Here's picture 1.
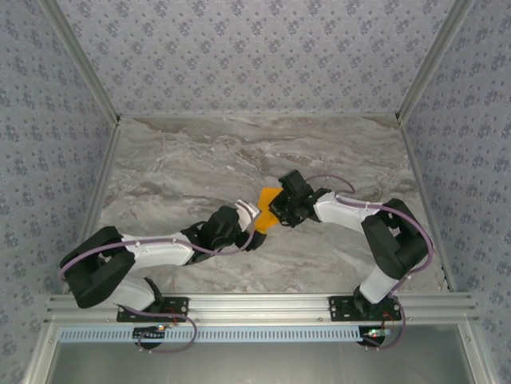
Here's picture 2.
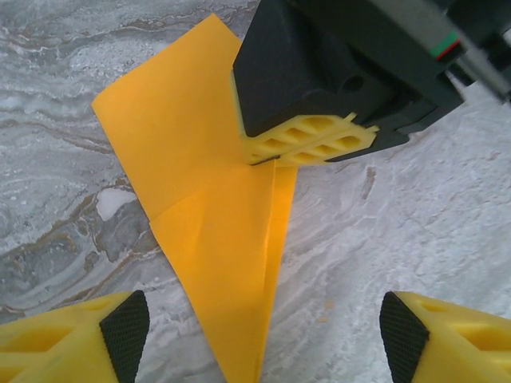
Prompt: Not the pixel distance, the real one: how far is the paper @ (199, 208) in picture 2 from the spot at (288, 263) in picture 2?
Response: Approximately 55mm.

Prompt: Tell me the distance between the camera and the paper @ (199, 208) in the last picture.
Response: It's about 168mm away.

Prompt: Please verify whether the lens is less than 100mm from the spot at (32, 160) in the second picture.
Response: Nope

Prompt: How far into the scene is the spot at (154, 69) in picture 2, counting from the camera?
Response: Its depth is about 209mm.

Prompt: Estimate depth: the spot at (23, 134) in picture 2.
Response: Depth: 190mm.

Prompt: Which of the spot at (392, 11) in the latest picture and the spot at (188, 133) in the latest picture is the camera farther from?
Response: the spot at (188, 133) in the latest picture

